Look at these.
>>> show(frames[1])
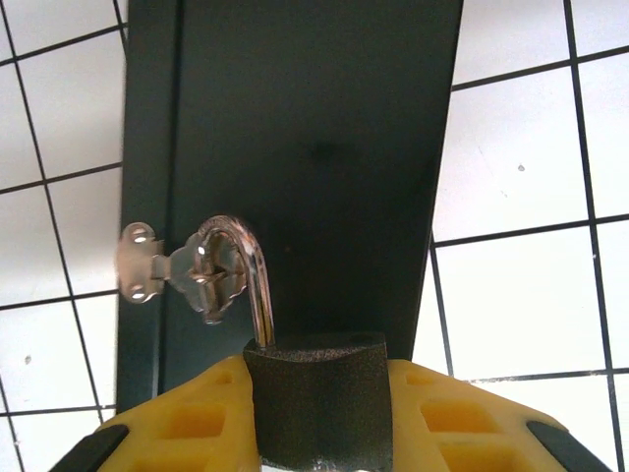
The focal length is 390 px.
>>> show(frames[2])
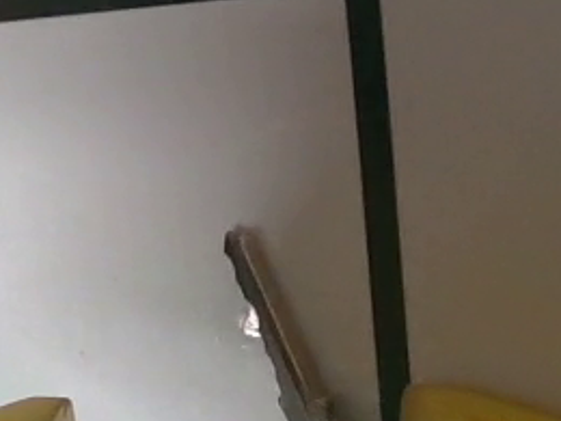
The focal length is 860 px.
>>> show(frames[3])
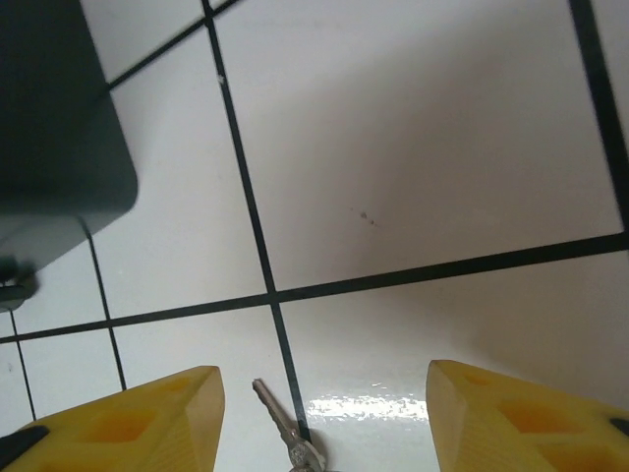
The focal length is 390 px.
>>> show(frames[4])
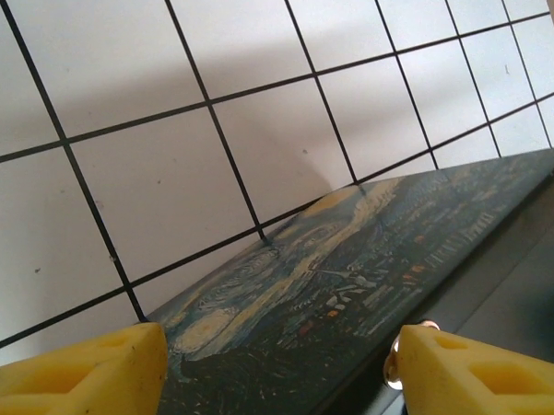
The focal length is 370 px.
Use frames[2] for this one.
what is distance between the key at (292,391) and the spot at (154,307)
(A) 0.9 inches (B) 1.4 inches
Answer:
A
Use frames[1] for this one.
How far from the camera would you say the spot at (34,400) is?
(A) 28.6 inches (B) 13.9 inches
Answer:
B
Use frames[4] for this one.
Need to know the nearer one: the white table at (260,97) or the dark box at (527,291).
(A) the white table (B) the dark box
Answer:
B
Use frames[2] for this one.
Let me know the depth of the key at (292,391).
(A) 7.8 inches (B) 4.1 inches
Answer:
B
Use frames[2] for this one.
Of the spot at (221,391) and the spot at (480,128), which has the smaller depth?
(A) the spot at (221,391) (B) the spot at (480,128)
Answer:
B
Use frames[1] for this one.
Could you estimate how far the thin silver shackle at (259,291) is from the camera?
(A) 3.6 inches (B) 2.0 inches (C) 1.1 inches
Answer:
A
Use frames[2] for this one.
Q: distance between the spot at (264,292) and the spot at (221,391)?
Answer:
0.7 inches
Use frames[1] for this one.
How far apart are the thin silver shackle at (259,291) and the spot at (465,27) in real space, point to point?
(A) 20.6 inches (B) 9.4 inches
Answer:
B
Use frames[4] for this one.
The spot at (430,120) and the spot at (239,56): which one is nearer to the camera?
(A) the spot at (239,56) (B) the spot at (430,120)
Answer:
A
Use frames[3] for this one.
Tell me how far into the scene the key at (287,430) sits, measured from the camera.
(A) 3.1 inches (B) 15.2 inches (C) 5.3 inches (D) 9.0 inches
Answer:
C
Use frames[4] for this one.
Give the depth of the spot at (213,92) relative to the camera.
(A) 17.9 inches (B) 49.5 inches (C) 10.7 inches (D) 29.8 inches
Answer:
C
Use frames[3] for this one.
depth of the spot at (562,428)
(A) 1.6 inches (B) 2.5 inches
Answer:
B
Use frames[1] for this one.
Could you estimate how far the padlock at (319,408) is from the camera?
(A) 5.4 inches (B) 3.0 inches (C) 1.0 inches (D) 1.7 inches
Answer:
B
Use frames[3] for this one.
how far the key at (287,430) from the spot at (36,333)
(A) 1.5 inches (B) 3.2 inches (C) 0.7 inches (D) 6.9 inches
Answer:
D
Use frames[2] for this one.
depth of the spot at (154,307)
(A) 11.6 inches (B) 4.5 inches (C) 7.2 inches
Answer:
B
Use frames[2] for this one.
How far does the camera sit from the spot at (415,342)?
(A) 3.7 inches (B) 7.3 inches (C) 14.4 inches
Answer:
A
